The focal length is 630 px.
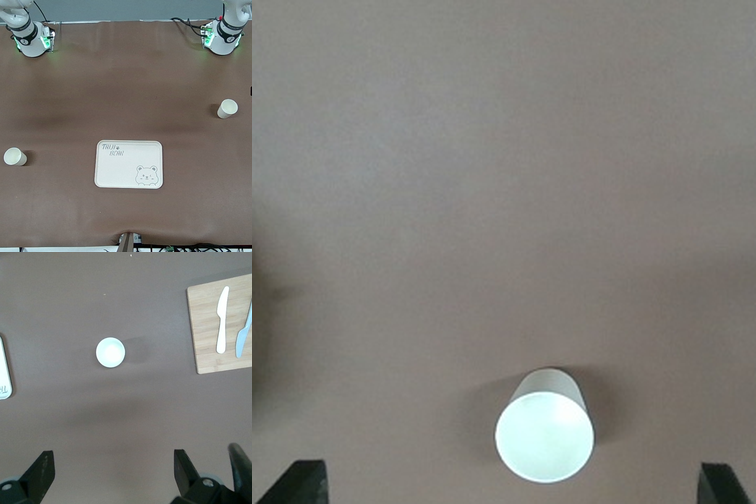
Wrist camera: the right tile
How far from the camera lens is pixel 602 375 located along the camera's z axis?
1.841 ft

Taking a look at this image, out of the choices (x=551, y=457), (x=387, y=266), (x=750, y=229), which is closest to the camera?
(x=551, y=457)

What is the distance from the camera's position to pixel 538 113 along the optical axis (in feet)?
1.740

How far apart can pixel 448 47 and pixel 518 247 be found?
0.177m

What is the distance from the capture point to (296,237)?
571 millimetres

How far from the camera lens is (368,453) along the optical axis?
0.597 metres

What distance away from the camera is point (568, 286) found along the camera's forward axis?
0.551 metres

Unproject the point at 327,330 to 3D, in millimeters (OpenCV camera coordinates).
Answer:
(-159, 71, 582)

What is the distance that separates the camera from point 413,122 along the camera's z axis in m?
0.543

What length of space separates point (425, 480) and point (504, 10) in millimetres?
428

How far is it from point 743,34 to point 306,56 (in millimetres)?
365

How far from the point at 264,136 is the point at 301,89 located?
5.3 centimetres

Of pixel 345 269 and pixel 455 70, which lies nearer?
pixel 455 70

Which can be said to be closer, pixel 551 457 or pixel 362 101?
pixel 551 457

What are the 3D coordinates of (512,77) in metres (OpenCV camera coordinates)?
(0.008, -0.146, 0.528)

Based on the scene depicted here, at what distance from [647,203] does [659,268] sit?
58mm

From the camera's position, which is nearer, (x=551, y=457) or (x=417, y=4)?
(x=551, y=457)

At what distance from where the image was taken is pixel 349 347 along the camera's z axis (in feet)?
1.909

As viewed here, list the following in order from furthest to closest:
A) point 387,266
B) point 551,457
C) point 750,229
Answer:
point 387,266 > point 750,229 > point 551,457

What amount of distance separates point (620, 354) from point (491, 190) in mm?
185

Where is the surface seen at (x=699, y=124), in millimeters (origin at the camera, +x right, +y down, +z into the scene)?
(165, -108, 517)

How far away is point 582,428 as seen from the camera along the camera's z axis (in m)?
0.481

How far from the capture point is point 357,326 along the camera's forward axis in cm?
57.8
